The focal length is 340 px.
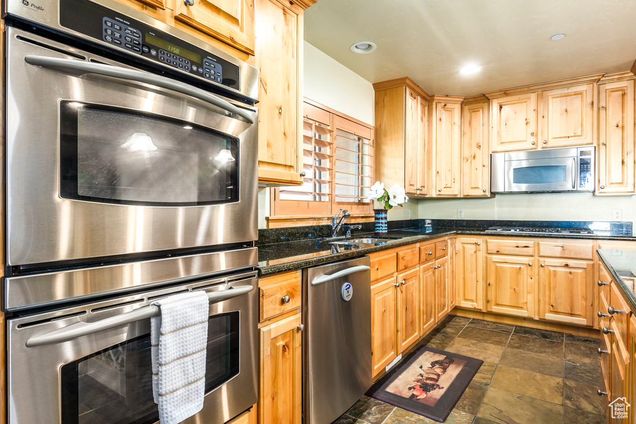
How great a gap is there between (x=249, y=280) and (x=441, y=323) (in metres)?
2.84

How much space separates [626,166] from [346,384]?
3.49 metres

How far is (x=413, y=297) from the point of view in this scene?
2674 mm

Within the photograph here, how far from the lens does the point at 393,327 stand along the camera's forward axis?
2361mm

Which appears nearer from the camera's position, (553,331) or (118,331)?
(118,331)

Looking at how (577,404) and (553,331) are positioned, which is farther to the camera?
(553,331)

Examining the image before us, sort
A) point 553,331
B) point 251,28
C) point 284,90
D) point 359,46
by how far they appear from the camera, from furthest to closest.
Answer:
point 553,331
point 359,46
point 284,90
point 251,28

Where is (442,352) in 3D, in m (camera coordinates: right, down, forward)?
(1.01, 1.14, 2.74)

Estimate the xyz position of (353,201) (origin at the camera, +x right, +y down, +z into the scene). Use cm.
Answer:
(32, -10, 309)

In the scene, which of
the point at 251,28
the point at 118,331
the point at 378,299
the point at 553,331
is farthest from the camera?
the point at 553,331

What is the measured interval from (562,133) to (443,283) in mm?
1983

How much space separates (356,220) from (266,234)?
1136 mm

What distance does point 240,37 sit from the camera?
4.47ft

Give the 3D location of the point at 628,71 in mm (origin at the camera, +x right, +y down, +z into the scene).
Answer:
(2959, -1339, 3219)

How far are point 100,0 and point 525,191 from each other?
158 inches

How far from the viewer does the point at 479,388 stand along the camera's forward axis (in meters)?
2.20

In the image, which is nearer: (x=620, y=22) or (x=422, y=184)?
(x=620, y=22)

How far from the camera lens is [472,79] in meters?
3.41

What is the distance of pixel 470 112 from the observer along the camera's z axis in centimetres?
404

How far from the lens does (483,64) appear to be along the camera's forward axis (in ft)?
9.99

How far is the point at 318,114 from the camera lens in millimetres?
2686

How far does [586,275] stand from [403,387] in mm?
2210

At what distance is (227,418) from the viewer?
1.18 meters
